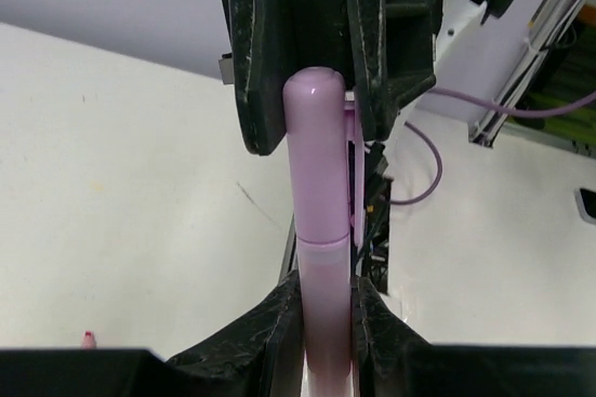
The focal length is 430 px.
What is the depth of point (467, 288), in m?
0.589
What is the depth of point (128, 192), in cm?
54.0
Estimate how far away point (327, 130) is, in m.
0.093
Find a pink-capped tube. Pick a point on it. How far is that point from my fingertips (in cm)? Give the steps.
Where the fingertips would meet: pixel (328, 282), depth ≈ 14.9 cm
Pink-capped tube: pixel (314, 93), depth ≈ 8.9 cm
Ahead = object depth - fingertip depth = 8.9 - 14.9 = -6.0 cm
Right of the fingertips ≈ -0.1 cm
Down from the fingertips ≈ -4.6 cm
Total distance = sqrt(ahead^2 + right^2 + down^2) = sqrt((-6.0)^2 + (-0.1)^2 + (-4.6)^2) = 7.6 cm
